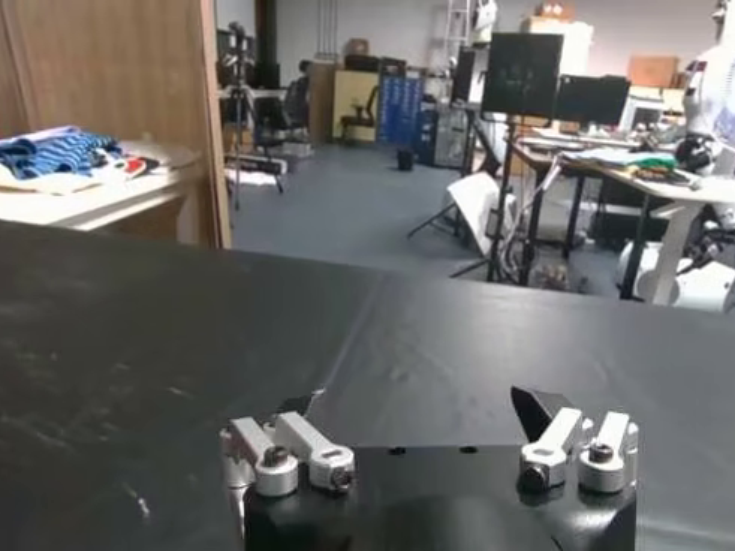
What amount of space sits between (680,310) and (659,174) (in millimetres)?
1181

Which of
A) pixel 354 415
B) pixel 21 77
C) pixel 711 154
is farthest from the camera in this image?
pixel 711 154

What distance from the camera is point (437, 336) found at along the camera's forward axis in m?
0.48

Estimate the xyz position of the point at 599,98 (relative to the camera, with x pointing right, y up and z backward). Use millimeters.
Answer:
(1718, 1310, -3541)

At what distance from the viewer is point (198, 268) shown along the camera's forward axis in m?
0.61

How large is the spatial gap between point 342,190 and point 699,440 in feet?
14.82

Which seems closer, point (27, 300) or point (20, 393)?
point (20, 393)

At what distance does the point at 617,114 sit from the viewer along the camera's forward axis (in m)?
3.51

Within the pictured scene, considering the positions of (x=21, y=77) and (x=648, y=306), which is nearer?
(x=648, y=306)

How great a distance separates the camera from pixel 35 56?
1392 millimetres

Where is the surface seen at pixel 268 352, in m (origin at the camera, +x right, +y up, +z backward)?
(-0.088, -0.069, -0.447)

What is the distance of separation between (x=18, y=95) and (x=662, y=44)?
23.631 ft

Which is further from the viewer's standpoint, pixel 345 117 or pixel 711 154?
pixel 345 117

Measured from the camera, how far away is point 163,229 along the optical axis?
128.7cm

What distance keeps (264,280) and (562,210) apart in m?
3.53

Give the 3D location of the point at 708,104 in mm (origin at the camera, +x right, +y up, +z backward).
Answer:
(1621, 813, -2232)

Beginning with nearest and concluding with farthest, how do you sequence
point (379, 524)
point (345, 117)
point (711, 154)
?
1. point (379, 524)
2. point (711, 154)
3. point (345, 117)

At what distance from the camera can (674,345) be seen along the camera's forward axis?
489mm

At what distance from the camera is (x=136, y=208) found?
1048mm

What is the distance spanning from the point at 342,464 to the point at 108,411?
0.933 feet

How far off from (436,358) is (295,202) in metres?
3.92

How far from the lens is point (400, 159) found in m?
6.01

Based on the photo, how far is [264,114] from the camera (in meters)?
5.91
